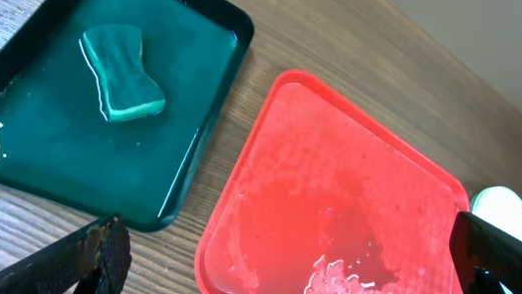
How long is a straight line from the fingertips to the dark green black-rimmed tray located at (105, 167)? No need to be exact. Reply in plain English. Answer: Around 28 centimetres, I'd say.
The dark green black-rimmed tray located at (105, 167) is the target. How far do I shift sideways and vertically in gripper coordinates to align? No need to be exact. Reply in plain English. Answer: It's 18 centimetres left and 11 centimetres down in the gripper's frame.
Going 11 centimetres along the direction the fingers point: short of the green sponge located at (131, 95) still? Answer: yep
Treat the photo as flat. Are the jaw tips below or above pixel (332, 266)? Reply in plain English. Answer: The jaw tips appear above pixel (332, 266) in the photo.
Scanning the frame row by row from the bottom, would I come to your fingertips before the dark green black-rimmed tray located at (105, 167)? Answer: Yep.
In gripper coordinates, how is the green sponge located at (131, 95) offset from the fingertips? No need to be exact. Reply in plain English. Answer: In the end effector's own frame, reaching the green sponge located at (131, 95) takes a move of 15 centimetres left, 5 centimetres down and 22 centimetres forward.
